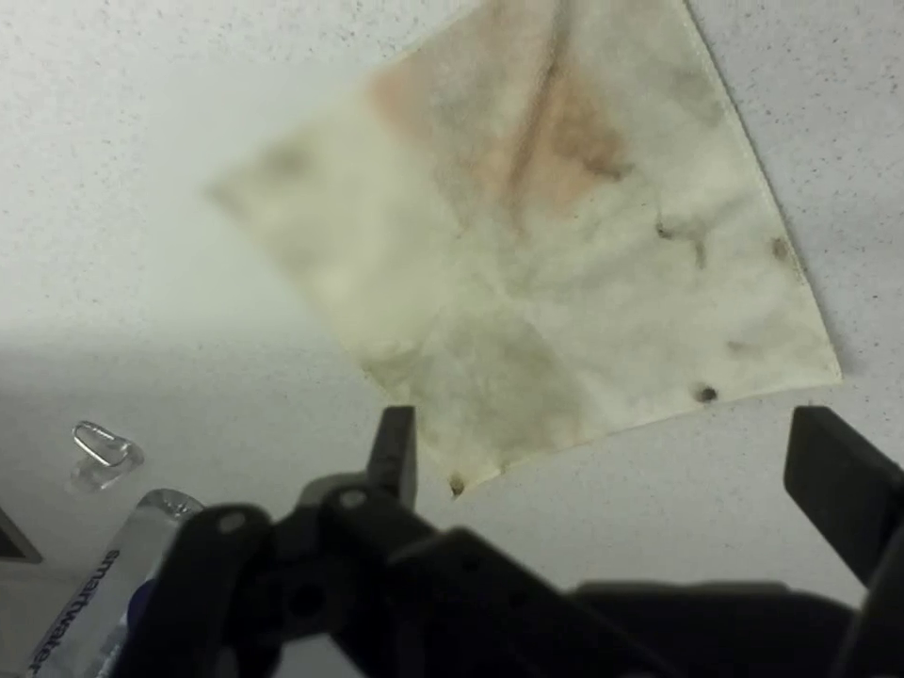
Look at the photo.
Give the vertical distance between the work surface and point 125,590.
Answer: 10.8 centimetres
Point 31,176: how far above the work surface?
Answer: 0.0 centimetres
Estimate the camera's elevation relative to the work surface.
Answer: 36.4 centimetres
